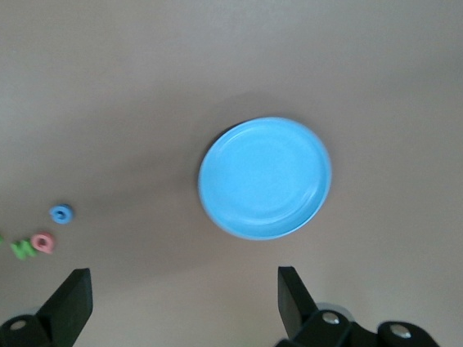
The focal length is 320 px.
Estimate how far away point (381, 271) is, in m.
0.56
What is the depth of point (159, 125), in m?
0.47
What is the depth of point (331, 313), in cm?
10.3
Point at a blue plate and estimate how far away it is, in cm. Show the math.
Position in the image: (264, 179)
Edges: (199, 178), (330, 178)
Span in pixels = 330 - 199 = 131 px
True span ≈ 19.9 cm
Distance = focal length * true span / span in pixels = 320 * 19.9 / 131 = 48.6 cm
